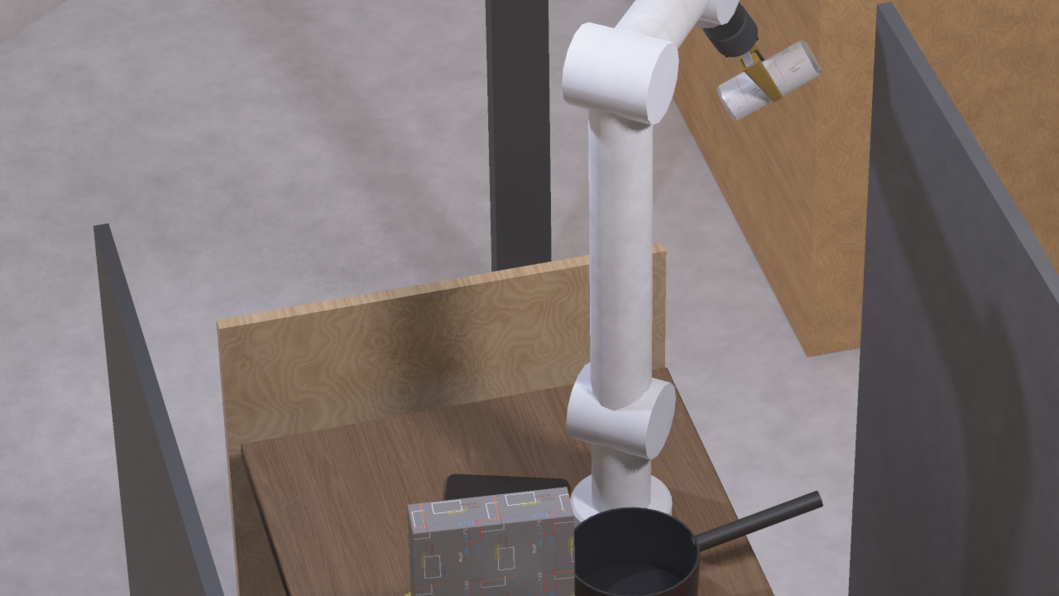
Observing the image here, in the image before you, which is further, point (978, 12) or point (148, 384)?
point (978, 12)

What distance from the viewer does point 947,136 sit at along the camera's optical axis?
501.0 cm

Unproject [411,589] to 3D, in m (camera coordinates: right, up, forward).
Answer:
(-0.144, -0.356, 4.903)

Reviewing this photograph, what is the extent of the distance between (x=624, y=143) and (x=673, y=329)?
6.995 feet

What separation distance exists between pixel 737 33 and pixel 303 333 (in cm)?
70.1

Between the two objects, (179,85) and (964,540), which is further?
(179,85)

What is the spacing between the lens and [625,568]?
5142 millimetres

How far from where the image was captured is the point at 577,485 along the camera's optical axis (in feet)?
17.15

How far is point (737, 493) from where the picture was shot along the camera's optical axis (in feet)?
21.57

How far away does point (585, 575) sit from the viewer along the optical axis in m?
5.13

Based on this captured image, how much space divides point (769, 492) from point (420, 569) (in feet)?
5.99

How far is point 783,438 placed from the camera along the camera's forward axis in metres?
6.68

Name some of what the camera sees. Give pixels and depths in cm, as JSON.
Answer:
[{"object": "can", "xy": [782, 73], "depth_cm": 532.9}]

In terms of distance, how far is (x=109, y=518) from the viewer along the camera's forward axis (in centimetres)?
654.6

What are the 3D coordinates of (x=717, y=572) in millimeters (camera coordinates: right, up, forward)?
(241, -351, 5139)

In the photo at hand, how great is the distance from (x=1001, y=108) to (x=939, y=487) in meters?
1.46

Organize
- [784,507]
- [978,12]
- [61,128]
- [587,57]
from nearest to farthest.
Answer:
[587,57] → [784,507] → [978,12] → [61,128]

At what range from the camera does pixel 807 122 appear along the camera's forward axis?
6598 millimetres
